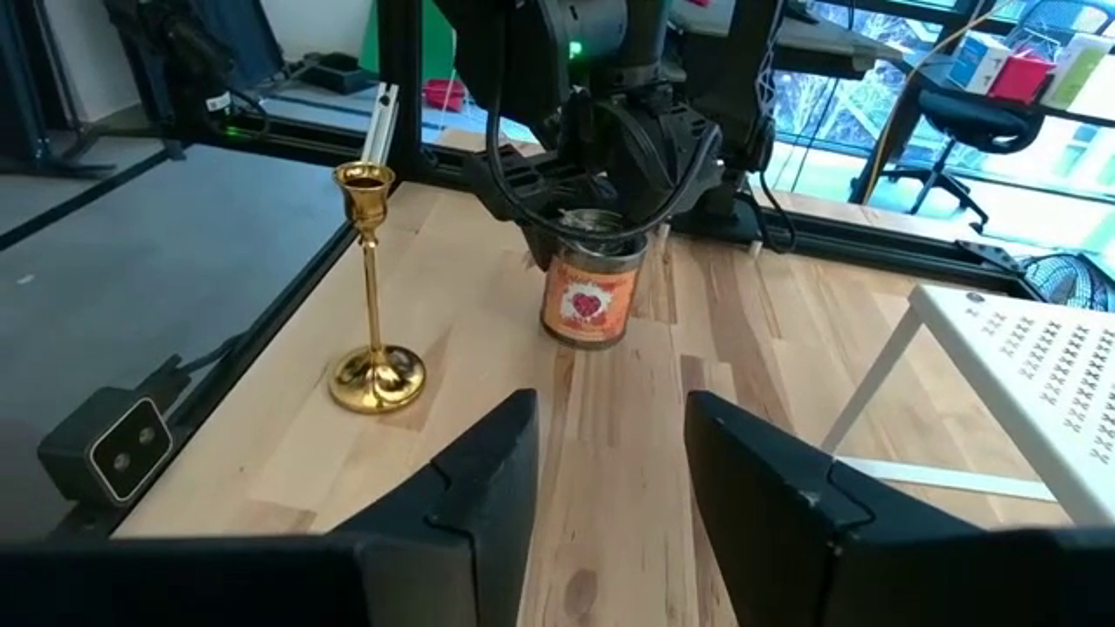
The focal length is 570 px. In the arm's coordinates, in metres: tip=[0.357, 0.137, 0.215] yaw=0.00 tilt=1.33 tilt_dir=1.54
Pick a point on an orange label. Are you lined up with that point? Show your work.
Orange label: pixel (589, 296)
Spot straight below the gripper: below the image
Error right in the image ≈ 0.023 m
Error up in the image ≈ 0.290 m
Image right, in the arm's axes = (cos(yaw), sin(yaw)) = (cos(0.00), sin(0.00)) = (1.000, 0.000)
Image up, in the arm's axes = (-sin(yaw), cos(yaw)) = (0.000, 1.000)
Move = error right × image right + error up × image up = 0.023 × (1.000, 0.000) + 0.290 × (0.000, 1.000) = (0.023, 0.290) m
Target = tip + move = (0.357, 0.137) + (0.023, 0.290) = (0.380, 0.427) m
Distance to move = √(0.023² + 0.290²) = 0.291 m
Lined up (within 0.02 m)? 0.291 ≥ 0.02, so no
